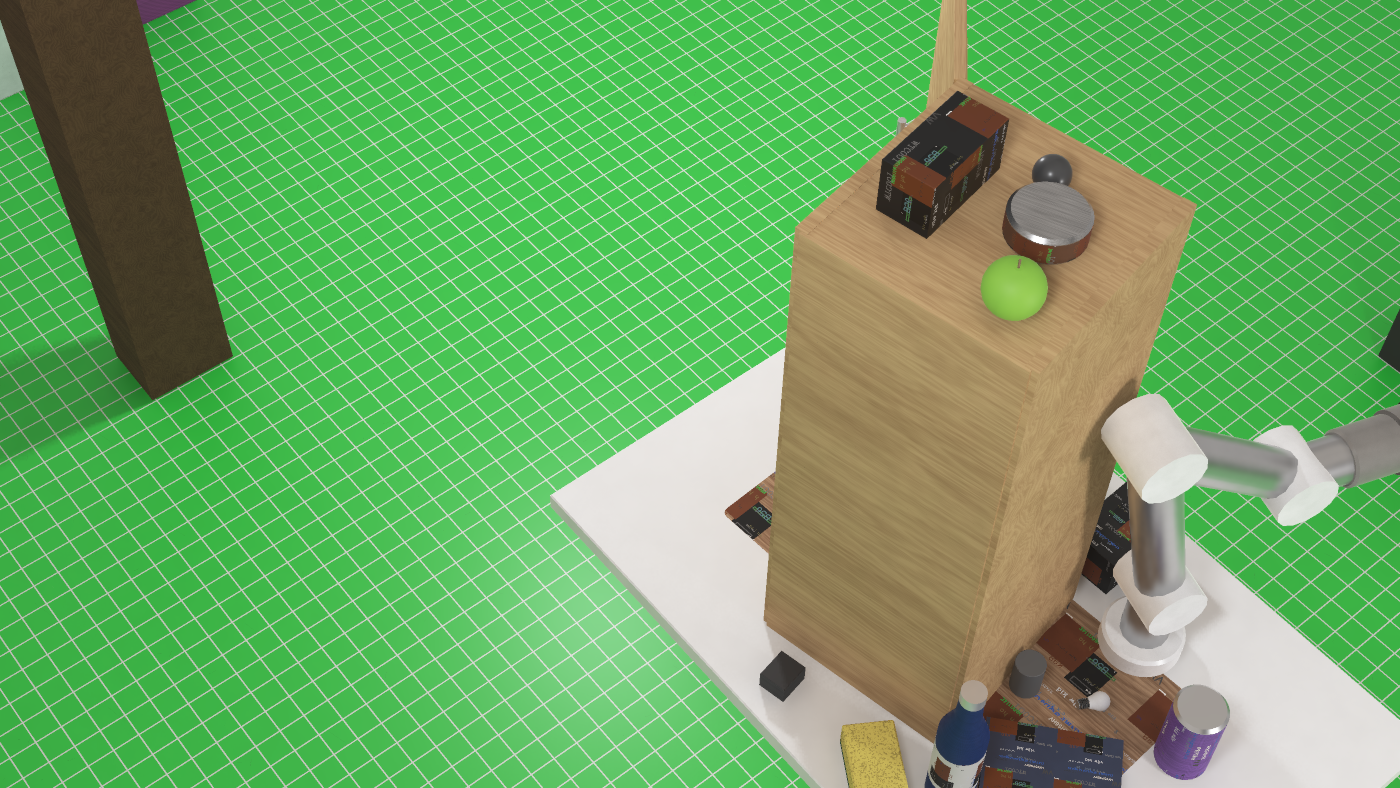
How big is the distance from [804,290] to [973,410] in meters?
0.210

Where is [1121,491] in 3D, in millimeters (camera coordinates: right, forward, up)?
(547, 2505, -127)

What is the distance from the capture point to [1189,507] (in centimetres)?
339.7

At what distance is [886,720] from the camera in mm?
2324

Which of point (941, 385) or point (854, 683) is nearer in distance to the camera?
point (941, 385)

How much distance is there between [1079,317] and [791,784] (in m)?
1.430

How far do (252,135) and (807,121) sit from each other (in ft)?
3.730

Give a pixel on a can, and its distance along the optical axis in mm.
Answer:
[1191,732], 2233 mm

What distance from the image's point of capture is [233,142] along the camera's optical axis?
3921mm

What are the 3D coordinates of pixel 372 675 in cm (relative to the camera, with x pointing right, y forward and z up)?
(-53.7, 316.0, -46.1)

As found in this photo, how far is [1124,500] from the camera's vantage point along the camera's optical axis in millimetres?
2496

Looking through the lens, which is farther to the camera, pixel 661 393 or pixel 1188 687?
pixel 661 393

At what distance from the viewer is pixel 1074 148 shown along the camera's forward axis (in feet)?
6.424

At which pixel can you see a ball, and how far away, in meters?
[1052, 170], 1.887 meters

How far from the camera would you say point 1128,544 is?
2454 mm

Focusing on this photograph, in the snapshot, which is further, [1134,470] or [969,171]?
[1134,470]

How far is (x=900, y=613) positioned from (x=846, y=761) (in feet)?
0.724

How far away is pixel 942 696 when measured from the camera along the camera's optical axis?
2260 millimetres

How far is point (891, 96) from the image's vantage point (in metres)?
4.038
